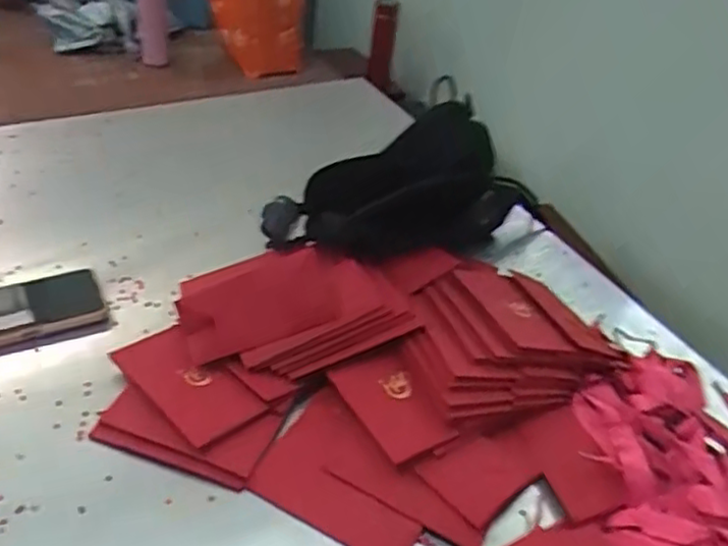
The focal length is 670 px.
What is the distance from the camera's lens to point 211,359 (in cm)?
61.3

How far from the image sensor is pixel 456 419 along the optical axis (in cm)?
57.4

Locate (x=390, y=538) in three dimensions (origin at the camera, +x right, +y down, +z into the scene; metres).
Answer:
(0.021, 0.207, 0.523)

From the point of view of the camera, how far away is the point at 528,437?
1.901 ft

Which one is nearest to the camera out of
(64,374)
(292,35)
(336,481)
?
(336,481)

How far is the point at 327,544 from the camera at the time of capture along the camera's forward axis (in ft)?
1.683

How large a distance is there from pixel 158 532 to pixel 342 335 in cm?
22.9

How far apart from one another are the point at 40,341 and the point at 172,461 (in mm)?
205

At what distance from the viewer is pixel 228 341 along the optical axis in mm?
609

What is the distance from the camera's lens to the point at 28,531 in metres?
0.499

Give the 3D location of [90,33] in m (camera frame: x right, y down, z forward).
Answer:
(-0.732, -0.641, 1.791)

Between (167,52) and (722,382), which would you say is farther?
(167,52)

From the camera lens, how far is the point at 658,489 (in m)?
0.550

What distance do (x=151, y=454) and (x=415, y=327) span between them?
10.24 inches

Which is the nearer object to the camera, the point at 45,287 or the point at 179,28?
the point at 45,287

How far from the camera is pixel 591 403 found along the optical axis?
0.623m

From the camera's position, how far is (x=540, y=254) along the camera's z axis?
2.793 feet

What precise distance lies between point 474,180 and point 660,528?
38.9cm

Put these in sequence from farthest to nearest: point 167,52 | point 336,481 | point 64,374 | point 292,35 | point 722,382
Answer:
point 167,52, point 292,35, point 722,382, point 64,374, point 336,481

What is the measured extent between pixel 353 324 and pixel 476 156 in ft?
0.766

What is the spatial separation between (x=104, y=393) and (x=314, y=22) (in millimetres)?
2135

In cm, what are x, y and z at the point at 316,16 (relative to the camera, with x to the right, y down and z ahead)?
(-17.8, -95.2, 249.4)

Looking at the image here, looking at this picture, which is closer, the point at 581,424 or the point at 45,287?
the point at 581,424
